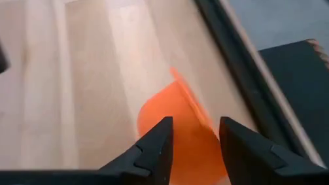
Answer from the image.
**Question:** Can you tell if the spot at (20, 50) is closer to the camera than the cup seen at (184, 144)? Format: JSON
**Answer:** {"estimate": false}

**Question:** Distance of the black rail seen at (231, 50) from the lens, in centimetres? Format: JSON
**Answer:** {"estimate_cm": 19.2}

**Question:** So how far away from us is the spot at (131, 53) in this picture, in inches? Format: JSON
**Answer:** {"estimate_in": 8.6}

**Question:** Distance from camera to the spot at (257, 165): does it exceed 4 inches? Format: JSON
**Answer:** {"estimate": false}

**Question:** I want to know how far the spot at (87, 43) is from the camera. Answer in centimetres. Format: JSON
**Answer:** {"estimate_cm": 22.7}

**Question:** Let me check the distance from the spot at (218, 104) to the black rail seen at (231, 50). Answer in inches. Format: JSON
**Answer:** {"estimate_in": 2.1}

